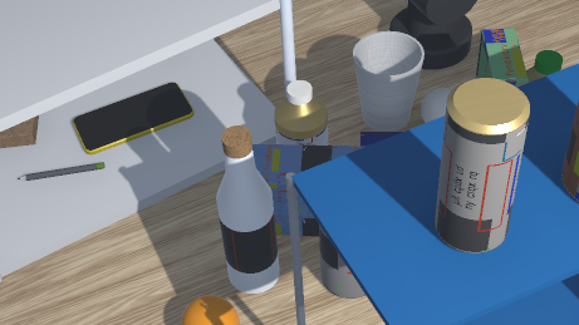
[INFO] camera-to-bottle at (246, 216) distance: 38.2 inches
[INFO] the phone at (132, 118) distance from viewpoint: 48.8 inches
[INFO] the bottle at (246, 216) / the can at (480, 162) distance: 15.1 inches
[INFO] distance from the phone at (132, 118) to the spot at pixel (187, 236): 8.1 inches
